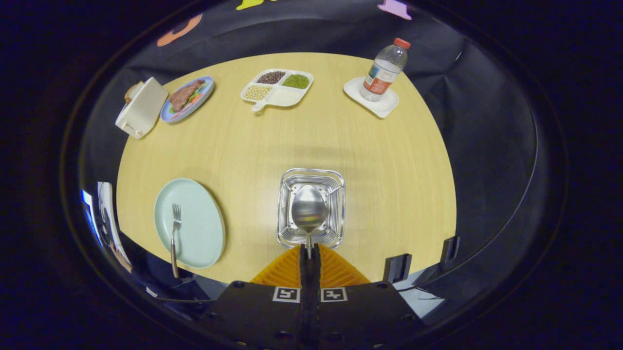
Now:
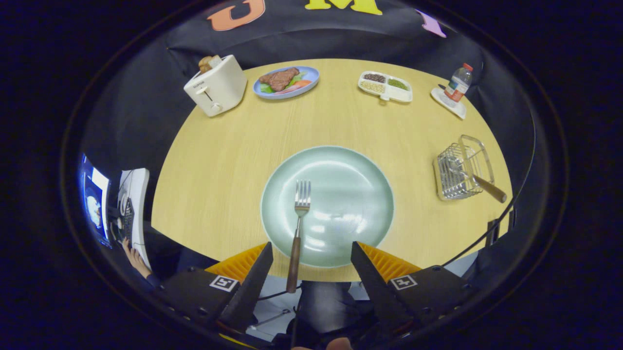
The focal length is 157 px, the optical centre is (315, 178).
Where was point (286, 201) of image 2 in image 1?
[168, 218]
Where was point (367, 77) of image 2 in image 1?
[262, 78]
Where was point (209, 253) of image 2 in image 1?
[150, 249]
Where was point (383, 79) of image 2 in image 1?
[279, 78]
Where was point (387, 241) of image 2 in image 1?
[232, 259]
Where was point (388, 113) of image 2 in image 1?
[259, 125]
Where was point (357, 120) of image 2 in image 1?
[222, 139]
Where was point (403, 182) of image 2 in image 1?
[246, 209]
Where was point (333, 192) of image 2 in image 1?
[190, 215]
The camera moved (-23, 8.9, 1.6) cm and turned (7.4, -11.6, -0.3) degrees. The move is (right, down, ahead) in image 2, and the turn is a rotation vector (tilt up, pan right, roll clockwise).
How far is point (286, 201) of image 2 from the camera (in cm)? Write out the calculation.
Same point in image 1: (168, 218)
Lens distortion: too large to triangulate
Estimated depth ≈ 24.2 cm
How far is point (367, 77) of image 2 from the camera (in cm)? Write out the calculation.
Same point in image 1: (262, 78)
Lens distortion: too large to triangulate
Estimated depth ≈ 37.1 cm
